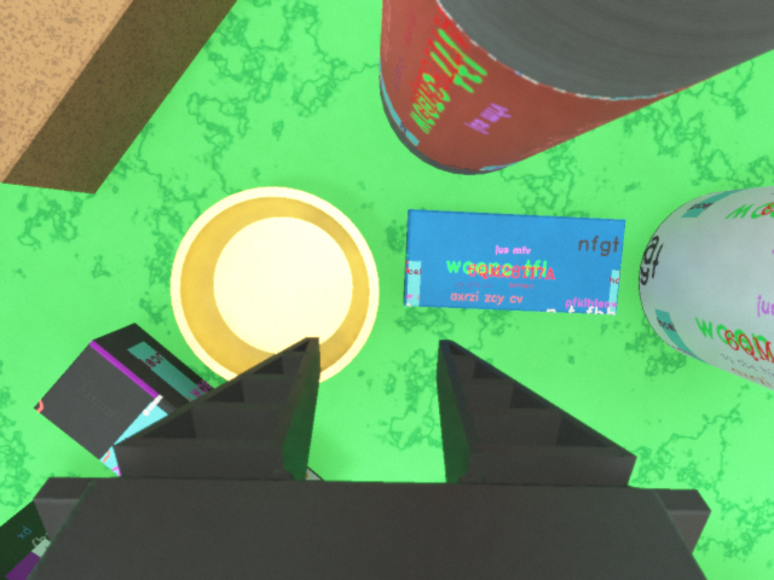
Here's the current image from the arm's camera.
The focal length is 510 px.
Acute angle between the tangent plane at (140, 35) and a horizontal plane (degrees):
90
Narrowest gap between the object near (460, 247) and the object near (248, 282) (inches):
0.5
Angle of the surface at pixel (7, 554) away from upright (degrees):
0
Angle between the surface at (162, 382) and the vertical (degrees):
0
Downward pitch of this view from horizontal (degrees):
83
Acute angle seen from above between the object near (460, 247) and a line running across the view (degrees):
3
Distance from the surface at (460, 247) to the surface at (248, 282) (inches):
3.1
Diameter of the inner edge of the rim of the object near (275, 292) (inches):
2.6
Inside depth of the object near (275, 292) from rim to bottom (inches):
0.6
